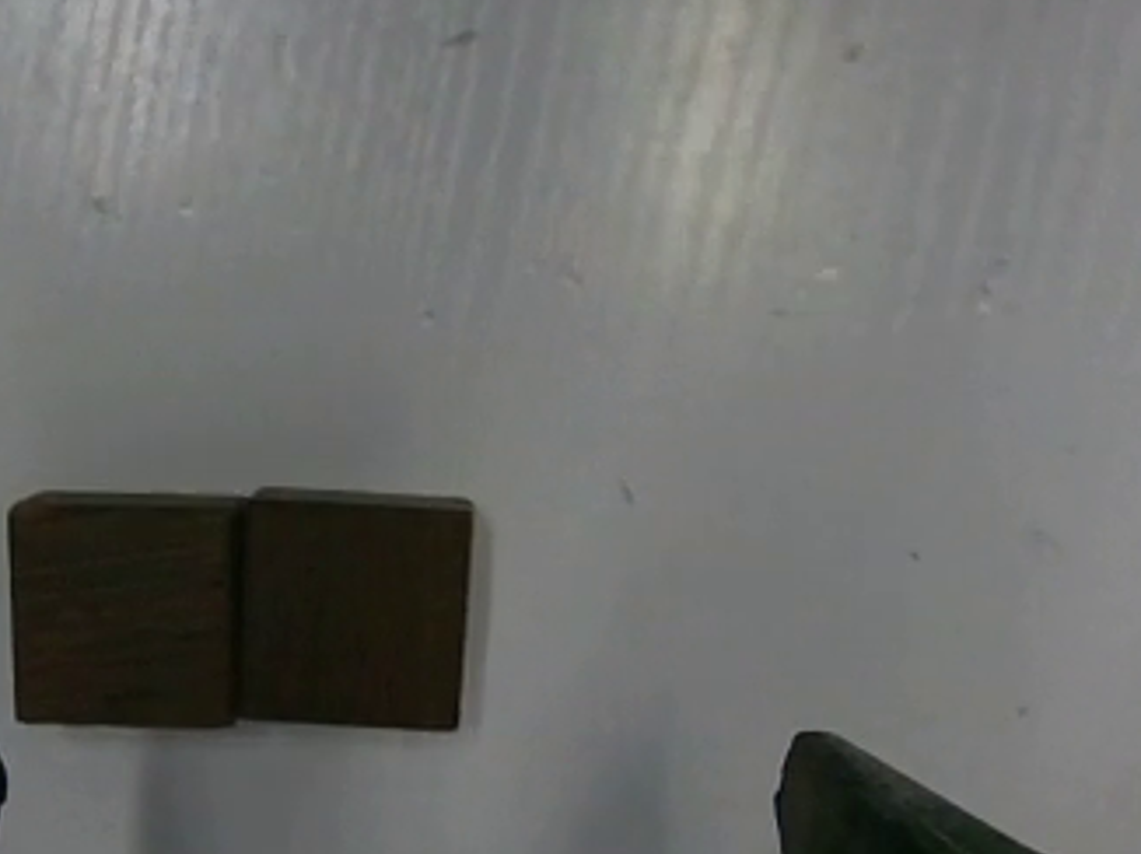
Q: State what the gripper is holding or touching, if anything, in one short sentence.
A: The gripper does not appear to be holding or touching any object.
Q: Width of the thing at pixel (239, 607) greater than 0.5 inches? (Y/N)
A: Y.
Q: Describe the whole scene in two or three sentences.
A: Two dark brown, square wooden blocks sit side by side on a pale grey surface at the lower left. The surface has scattered small marks and specks, with streaky light reflections toward the top. A dark, tapered gripper finger pokes in at the bottom right, and a tiny dark tip shows at the left edge.
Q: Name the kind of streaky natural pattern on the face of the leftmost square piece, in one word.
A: Grain
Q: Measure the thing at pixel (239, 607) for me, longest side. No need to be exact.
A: It's 2 inches long.
